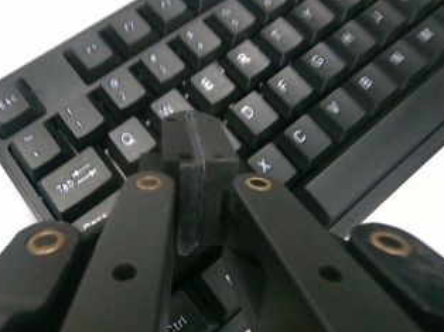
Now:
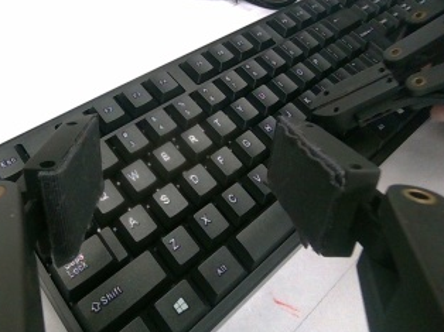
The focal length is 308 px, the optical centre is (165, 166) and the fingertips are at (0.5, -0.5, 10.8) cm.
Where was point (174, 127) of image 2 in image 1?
[217, 46]
